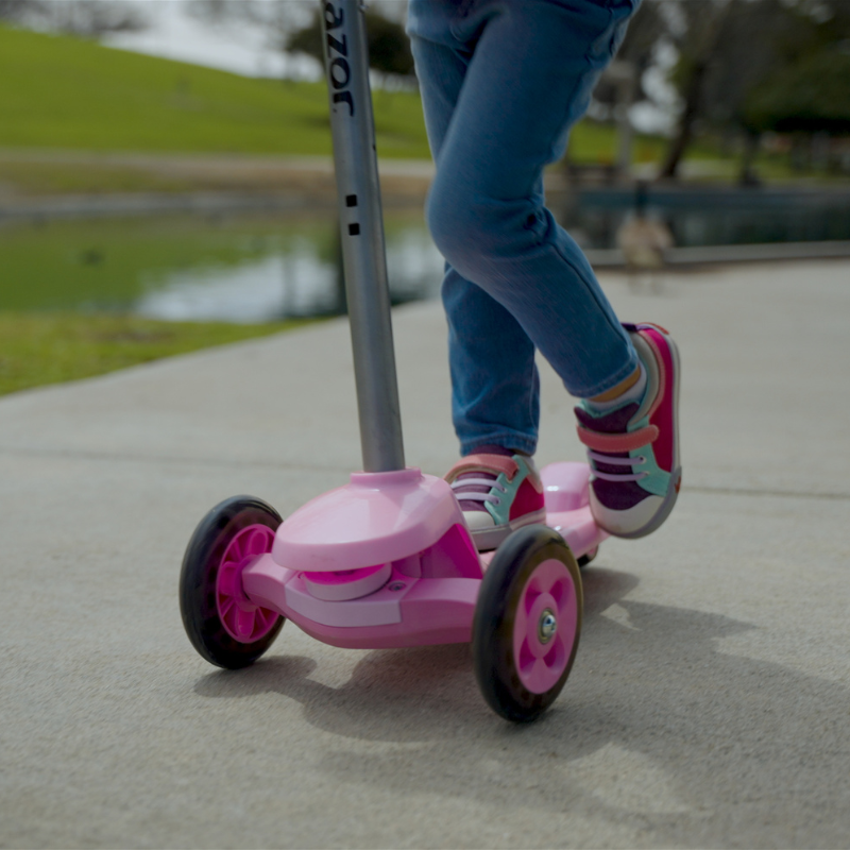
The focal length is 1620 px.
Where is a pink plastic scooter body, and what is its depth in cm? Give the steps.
Position in the image: (408, 549)
Endpoints: (245, 594), (587, 511)
Apparent size = sqrt((587 - 245)^2 + (594 - 511)^2) = 352 px
Actual size: about 23.4 cm
Distance from the camera = focal length * actual size / apparent size = 1620 * 23.4 / 352 = 107.7 cm
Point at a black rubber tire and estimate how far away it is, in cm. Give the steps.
Position in the image: (504, 618)
Endpoints: (504, 716), (531, 525)
Apparent size = sqrt((531 - 504)^2 + (716 - 525)^2) = 193 px
Actual size: about 12.1 cm
Distance from the camera = focal length * actual size / apparent size = 1620 * 12.1 / 193 = 101.6 cm
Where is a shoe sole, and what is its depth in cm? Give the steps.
Position in the image: (677, 462)
Endpoints: (651, 532), (673, 339)
Apparent size = sqrt((673 - 651)^2 + (532 - 339)^2) = 194 px
Actual size: about 15.1 cm
Distance from the camera = focal length * actual size / apparent size = 1620 * 15.1 / 194 = 126.1 cm
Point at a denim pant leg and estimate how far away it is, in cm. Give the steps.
Position in the image: (475, 312)
Endpoints: (411, 10), (507, 446)
Apparent size = sqrt((507 - 411)^2 + (446 - 10)^2) = 446 px
Actual size: about 35.3 cm
Distance from the camera = focal length * actual size / apparent size = 1620 * 35.3 / 446 = 128.2 cm
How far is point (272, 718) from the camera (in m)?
1.077
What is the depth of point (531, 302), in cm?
114.6
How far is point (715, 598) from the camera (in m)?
1.287
